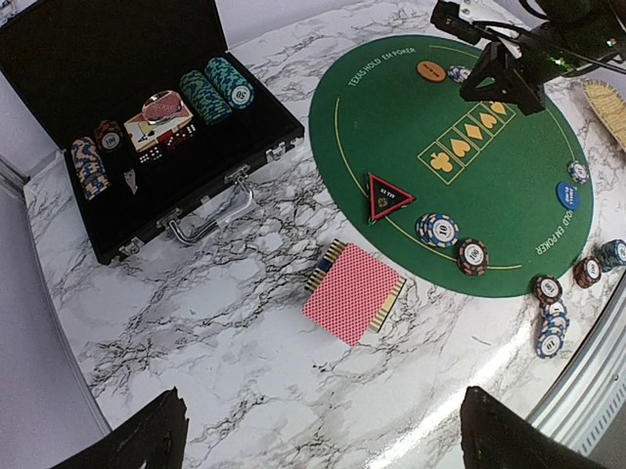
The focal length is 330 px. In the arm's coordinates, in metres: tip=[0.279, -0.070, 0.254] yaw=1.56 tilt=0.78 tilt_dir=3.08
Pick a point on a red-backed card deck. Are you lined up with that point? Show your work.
Red-backed card deck: pixel (355, 288)
Going straight down, the gripper lands at: (311, 373)
Offset right in the picture ≈ 0.043 m
Offset up in the picture ≈ 0.083 m
Picture right, in the arm's axes = (cos(yaw), sin(yaw)) = (cos(1.56), sin(1.56)) = (0.011, 1.000)
Picture up, in the arm's axes = (-sin(yaw), cos(yaw)) = (-1.000, 0.011)
Move = offset right × picture right + offset up × picture up = 0.043 × (0.011, 1.000) + 0.083 × (-1.000, 0.011) = (-0.083, 0.044) m
Target = tip + move = (0.279, -0.070) + (-0.083, 0.044) = (0.196, -0.026) m
Distance to move = √((-0.083)² + 0.044²) = 0.094 m
Lined up (within 0.02 m)? 0.094 ≥ 0.02, so no
